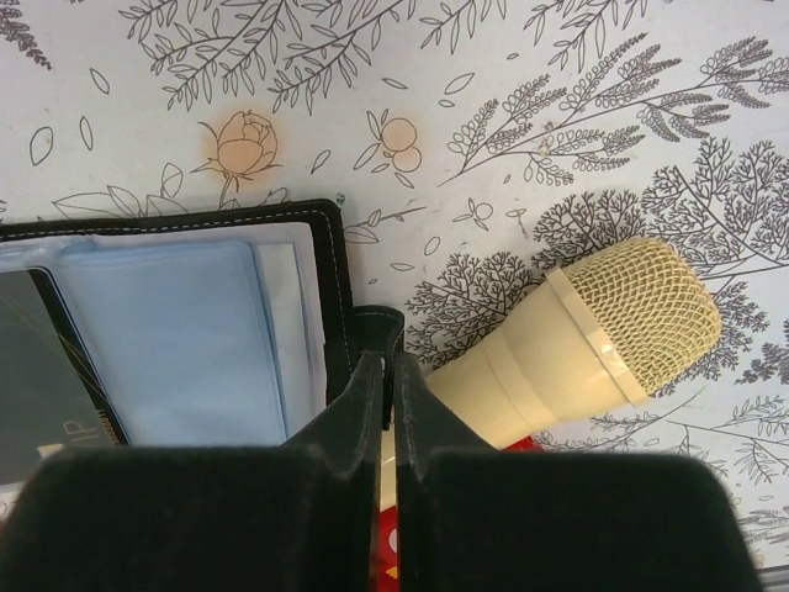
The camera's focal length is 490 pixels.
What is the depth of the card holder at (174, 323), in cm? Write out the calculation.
Physical span: about 5.9 cm
Edge pixels: (93, 356), (270, 337)
Span in pixels = sqrt((270 - 93)^2 + (356 - 337)^2) = 178 px
Distance from the camera = focal length * physical span / span in pixels = 490 * 5.9 / 178 = 16.2 cm
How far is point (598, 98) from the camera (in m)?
0.141
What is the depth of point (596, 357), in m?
0.135
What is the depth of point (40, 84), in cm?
12.6
